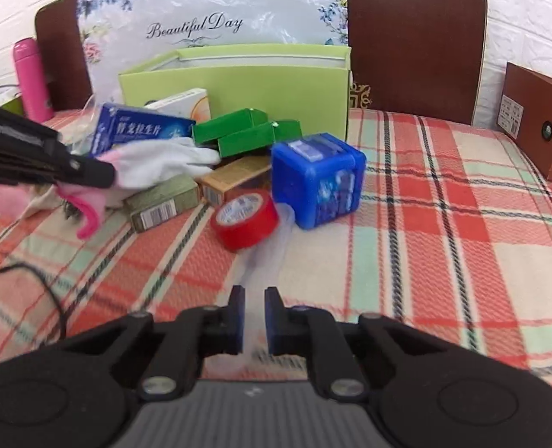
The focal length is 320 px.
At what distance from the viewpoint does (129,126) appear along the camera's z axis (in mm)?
231

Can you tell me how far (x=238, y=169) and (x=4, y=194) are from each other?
0.26 m

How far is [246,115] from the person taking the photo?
281 millimetres

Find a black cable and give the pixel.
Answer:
(19, 266)

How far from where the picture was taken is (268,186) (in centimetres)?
28.1

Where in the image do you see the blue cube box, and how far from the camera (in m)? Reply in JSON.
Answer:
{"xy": [317, 180], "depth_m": 0.220}

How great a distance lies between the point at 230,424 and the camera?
0.05 metres

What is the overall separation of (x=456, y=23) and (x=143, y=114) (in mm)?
431

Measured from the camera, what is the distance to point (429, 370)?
59 mm

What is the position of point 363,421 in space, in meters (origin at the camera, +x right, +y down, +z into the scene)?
(0.016, 0.035, 0.048)

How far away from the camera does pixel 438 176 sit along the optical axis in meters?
0.30

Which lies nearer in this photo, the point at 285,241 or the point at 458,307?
the point at 458,307

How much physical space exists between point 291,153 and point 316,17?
0.951ft

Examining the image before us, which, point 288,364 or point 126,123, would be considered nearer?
point 288,364

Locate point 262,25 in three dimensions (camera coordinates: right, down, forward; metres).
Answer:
(-0.016, -0.293, 0.410)

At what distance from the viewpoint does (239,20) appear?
1.346 feet

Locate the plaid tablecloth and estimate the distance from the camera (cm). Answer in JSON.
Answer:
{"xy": [446, 247], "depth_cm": 22.6}

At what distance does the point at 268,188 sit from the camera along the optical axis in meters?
0.28

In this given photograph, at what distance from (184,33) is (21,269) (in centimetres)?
42.4

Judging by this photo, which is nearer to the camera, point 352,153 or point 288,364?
point 288,364
